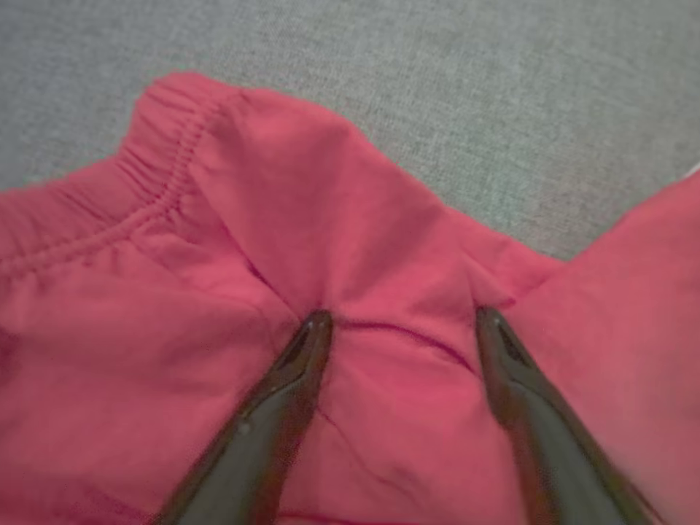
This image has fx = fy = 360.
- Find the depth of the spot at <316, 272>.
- 9.4 centimetres
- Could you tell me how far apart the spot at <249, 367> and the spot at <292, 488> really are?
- 2.9 centimetres
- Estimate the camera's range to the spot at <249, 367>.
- 8.5 centimetres
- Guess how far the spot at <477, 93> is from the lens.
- 11.4 centimetres
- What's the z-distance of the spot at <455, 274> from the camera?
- 9.0 centimetres
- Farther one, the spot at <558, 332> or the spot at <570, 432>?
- the spot at <558, 332>
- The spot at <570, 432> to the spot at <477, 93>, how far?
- 10.1 centimetres
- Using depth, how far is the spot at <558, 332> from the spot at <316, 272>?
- 6.3 centimetres
